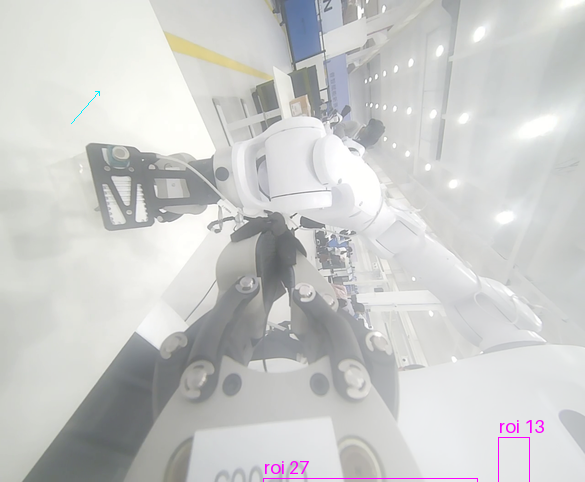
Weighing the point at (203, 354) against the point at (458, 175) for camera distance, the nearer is the point at (203, 354).
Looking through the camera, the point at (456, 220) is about 4.55 m away.
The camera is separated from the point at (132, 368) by 0.56 m.
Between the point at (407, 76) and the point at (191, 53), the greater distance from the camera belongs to the point at (407, 76).
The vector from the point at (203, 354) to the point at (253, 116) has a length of 2.23 m.
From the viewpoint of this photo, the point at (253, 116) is 1.93 m away.
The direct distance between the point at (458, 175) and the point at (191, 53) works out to 5.33 m.
